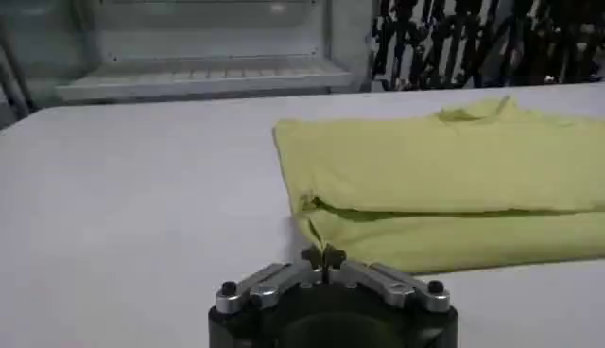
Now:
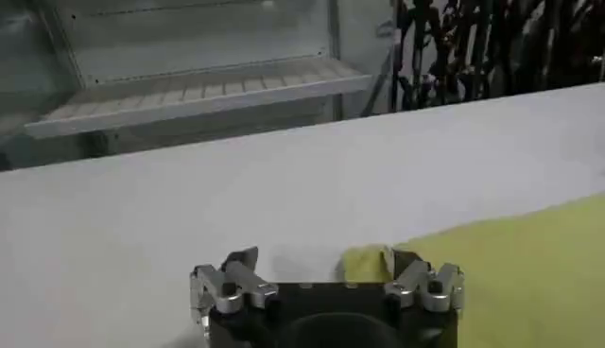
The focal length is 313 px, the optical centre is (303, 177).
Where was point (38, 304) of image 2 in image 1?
[104, 163]
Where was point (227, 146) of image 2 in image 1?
[224, 102]
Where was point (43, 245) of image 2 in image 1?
[100, 141]
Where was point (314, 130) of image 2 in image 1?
[290, 98]
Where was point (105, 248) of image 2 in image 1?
[140, 144]
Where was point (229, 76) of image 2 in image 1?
[232, 64]
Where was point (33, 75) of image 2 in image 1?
[64, 47]
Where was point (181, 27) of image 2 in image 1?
[194, 19]
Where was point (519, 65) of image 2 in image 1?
[490, 79]
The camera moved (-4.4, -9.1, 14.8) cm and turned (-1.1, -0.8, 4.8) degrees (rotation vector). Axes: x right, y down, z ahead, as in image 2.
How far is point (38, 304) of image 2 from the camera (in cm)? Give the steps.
Match in image 1: (104, 163)
Lens distortion: small
Without the rotation = (104, 163) rotated by (1.1, 0.8, -4.8) degrees = (109, 174)
Parallax in y = 174 − 304 = -130 px
Pixels from centre = 174 − 177 = -3 px
Depth = (focal length × move down − pixels from centre × move ahead) ÷ parallax = (313 × (-9.1) − (-3) × 14.8) ÷ (-130) = (-2848.3 − (-44.4)) ÷ (-130) = -2803.9 ÷ (-130) = 21.6 cm
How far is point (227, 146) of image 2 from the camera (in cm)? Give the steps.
Match in image 1: (224, 102)
Lens distortion: small
Without the rotation = (224, 102) rotated by (1.1, 0.8, -4.8) degrees = (222, 103)
Parallax in y = 103 − 146 = -43 px
Pixels from centre = 103 − 177 = -74 px
Depth = (focal length × move down − pixels from centre × move ahead) ÷ parallax = (313 × (-9.1) − (-74) × 14.8) ÷ (-43) = (-2848.3 − (-1095.2)) ÷ (-43) = -1753.1 ÷ (-43) = 40.8 cm
